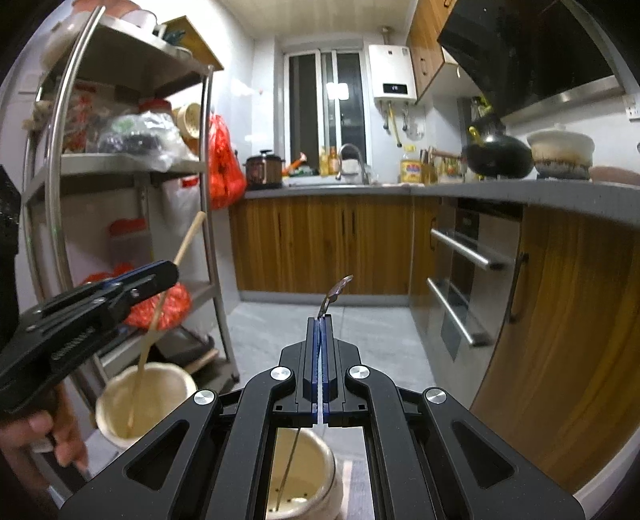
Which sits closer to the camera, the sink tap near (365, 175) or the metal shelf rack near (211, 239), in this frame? Comparing how far the sink tap near (365, 175) and the metal shelf rack near (211, 239) are from the camera, the nearer is the metal shelf rack.
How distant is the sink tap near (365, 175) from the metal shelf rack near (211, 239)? The actual distance between the metal shelf rack near (211, 239) and the sink tap near (365, 175) is close to 1.366 m.
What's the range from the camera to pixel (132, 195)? Measured from the camera, pixel (132, 195) is 0.740 m away.
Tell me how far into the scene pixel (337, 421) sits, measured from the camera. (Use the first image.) The distance between the lens and pixel (337, 421) is 0.067 m.
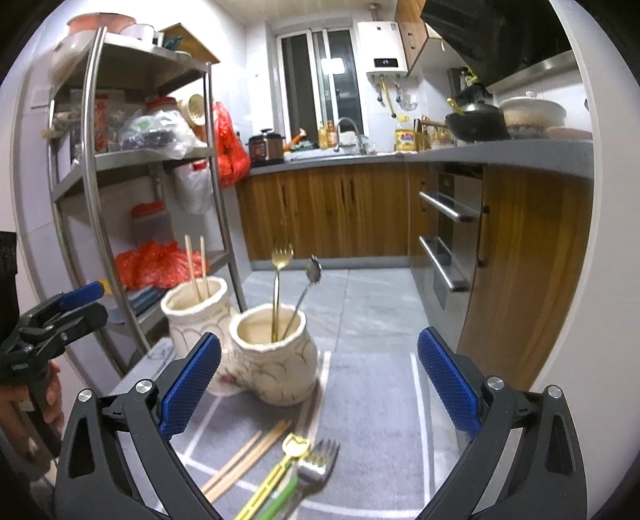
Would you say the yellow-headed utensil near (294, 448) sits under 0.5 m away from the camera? yes
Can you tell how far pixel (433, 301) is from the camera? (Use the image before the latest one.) Relative to the camera, pixel (433, 301) sits at a depth of 1.011 m.
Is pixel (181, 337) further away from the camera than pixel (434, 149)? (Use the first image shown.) no
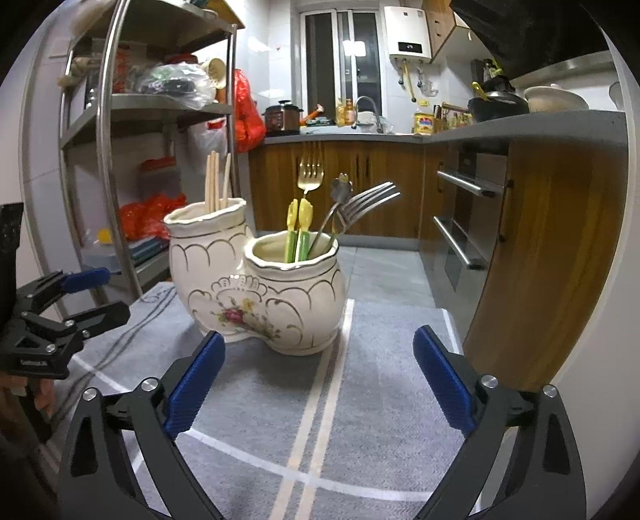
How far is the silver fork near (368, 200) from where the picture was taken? The distance from the camera to the silver fork near (368, 200) is 0.177 m.
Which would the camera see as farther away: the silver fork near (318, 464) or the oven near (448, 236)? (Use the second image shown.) Of the silver fork near (318, 464) and the oven near (448, 236), the one farther from the camera is the oven.
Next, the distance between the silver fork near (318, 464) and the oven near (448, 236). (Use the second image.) The straight-line distance between the silver fork near (318, 464) and the oven near (448, 236) is 0.795 m.
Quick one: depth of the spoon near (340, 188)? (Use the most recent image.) The picture puts the spoon near (340, 188) at a depth of 0.223 m.
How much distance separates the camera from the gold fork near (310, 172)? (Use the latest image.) The range from the camera to the gold fork near (310, 172) is 0.255 m.
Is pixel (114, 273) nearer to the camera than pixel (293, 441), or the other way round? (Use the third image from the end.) The nearer to the camera, of pixel (293, 441) and pixel (114, 273), is pixel (293, 441).
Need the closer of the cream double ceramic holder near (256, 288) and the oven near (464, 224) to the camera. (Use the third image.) Of the cream double ceramic holder near (256, 288) and the oven near (464, 224), the shallower in depth is the cream double ceramic holder.
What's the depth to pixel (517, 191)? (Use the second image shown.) Pixel (517, 191) sits 0.320 m from the camera.
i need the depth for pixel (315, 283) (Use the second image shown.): Pixel (315, 283) appears at a camera distance of 0.260 m.
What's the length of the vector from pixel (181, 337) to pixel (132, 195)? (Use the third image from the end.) The distance of pixel (181, 337) from pixel (132, 195) is about 0.612 m.
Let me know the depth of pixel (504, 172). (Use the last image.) In camera coordinates, pixel (504, 172) has a depth of 0.430 m.
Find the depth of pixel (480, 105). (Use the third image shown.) Pixel (480, 105) appears at a camera distance of 0.700 m.
